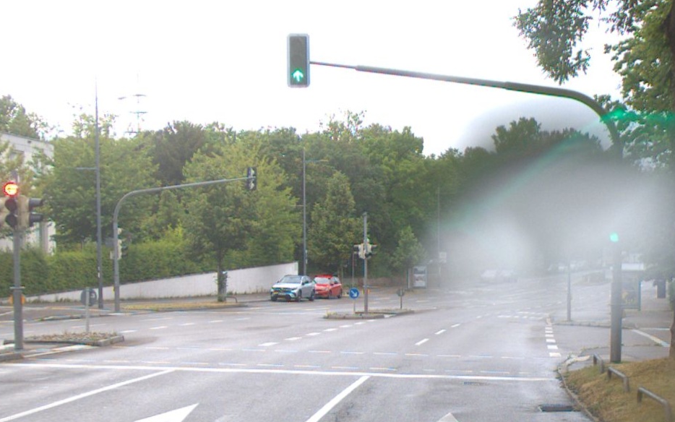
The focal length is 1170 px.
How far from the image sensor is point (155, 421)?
42.5 ft

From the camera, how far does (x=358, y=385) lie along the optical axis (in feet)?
58.7

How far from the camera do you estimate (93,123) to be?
67.1 meters

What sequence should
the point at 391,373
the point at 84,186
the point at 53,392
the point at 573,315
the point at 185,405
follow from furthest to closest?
the point at 84,186 > the point at 573,315 > the point at 391,373 > the point at 53,392 > the point at 185,405

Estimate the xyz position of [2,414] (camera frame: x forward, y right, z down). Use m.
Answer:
(13.42, -3.78, 2.20)

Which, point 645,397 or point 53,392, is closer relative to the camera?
point 645,397

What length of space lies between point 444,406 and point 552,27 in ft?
28.3

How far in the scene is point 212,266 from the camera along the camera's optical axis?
79.7 meters

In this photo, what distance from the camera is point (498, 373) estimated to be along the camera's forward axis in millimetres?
20892

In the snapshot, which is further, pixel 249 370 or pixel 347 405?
pixel 249 370

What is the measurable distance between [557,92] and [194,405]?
36.5ft

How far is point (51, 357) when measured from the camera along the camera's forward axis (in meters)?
22.5

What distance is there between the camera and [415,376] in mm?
19684

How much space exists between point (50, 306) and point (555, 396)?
45.6 meters

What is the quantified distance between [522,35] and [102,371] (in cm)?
928

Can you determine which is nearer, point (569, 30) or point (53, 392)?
point (53, 392)

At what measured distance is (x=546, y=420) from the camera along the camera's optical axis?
45.4 ft

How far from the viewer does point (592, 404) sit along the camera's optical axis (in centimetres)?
1493

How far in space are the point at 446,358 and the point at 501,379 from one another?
523 cm

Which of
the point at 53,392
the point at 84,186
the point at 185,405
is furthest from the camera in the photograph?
the point at 84,186

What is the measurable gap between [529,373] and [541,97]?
5.34m

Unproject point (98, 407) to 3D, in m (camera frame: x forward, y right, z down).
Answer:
(14.21, -2.87, 2.27)

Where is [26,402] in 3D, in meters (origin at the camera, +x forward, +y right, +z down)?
(14.86, -3.89, 2.29)
